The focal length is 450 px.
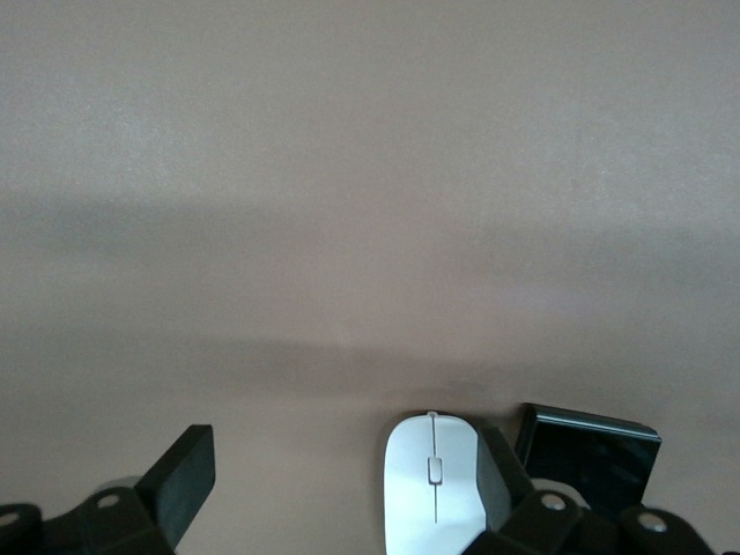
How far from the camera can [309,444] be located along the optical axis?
268 millimetres

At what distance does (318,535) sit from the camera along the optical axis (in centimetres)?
27.9

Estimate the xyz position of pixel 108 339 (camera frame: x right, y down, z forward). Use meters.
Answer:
(-0.156, 0.033, 0.261)

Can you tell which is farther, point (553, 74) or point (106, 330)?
point (106, 330)

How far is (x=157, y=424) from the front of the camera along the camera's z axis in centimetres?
26.9

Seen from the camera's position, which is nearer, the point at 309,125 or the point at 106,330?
the point at 309,125

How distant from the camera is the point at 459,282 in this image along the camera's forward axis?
9.69 inches

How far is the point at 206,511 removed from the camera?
0.279 m

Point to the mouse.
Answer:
[434, 487]

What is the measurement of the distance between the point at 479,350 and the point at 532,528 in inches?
6.31

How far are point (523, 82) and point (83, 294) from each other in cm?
26.8

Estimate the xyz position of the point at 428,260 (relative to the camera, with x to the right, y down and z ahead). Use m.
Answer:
(0.030, -0.012, 0.244)

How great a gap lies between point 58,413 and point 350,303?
0.633 feet

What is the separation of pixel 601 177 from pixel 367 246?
0.421 ft

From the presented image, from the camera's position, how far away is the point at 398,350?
255 mm

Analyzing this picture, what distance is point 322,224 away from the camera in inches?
9.59

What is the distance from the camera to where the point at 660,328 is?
24.6 centimetres
